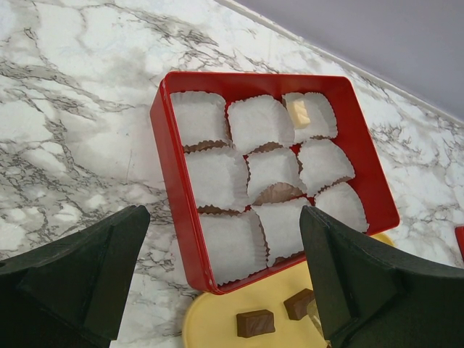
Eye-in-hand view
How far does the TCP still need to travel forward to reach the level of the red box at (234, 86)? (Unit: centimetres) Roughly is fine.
Ignoring sideways offset, the red box is ahead of the fingertips along the approach axis by 20 cm.
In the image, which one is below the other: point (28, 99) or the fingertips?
The fingertips appear below point (28, 99) in the image.
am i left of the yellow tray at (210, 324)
Nope.
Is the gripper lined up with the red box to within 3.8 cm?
Nope.
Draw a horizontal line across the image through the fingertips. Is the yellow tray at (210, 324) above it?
Nope.
